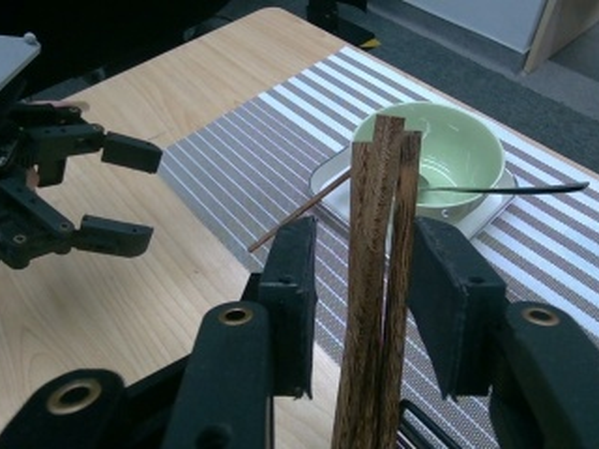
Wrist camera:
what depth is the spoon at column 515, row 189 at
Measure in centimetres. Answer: 26.4 centimetres
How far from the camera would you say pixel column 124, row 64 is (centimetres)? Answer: 152.1 centimetres
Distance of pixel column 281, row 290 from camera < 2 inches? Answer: no
